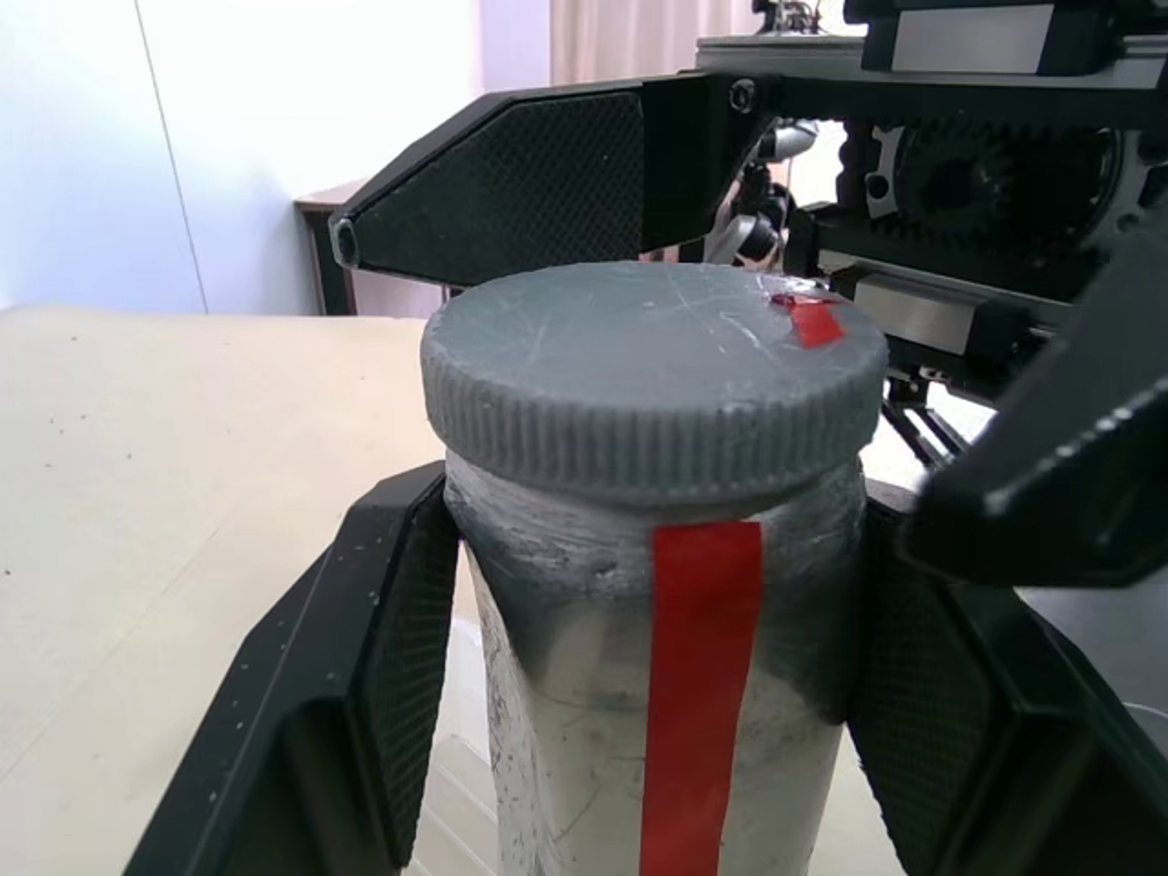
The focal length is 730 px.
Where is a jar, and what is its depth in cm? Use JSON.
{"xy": [639, 677], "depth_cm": 6.9}
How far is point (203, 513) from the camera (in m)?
0.407
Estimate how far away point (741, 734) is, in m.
0.074
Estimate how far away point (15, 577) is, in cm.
35.5
